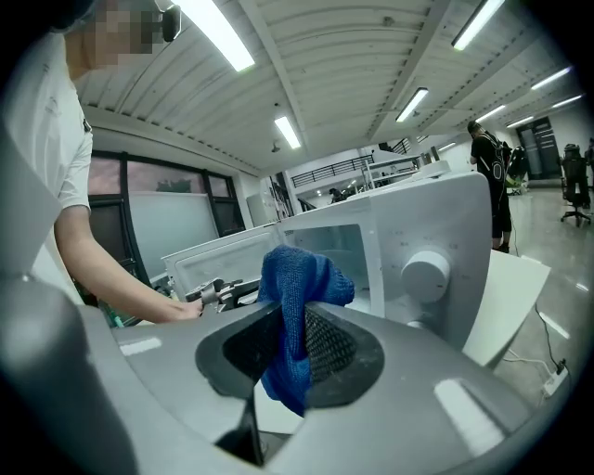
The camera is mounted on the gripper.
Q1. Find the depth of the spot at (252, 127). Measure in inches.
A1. Depth: 84.0 inches.

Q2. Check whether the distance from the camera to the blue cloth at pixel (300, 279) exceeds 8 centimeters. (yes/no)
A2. Yes

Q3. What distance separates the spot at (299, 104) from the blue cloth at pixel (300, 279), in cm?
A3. They're about 273.6 centimeters apart.

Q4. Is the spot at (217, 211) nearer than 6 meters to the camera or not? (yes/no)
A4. Yes

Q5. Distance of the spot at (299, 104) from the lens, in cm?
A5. The spot at (299, 104) sits about 180.5 centimeters away.

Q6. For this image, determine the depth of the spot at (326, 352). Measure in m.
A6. 0.070 meters or so.

